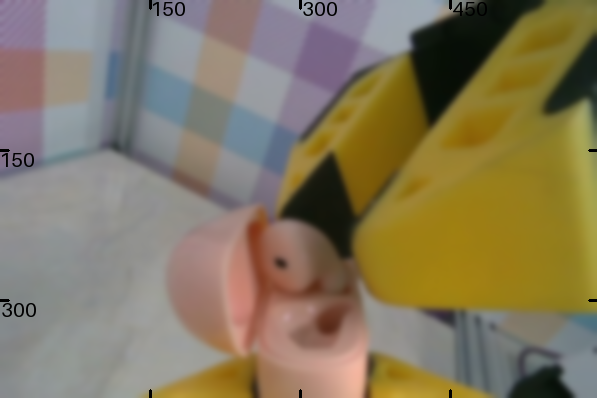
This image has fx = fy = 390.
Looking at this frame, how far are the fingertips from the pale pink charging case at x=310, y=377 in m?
0.032 metres
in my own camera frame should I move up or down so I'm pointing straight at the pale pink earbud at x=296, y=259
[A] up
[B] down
A
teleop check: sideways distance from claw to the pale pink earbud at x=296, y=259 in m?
Left 0.003 metres
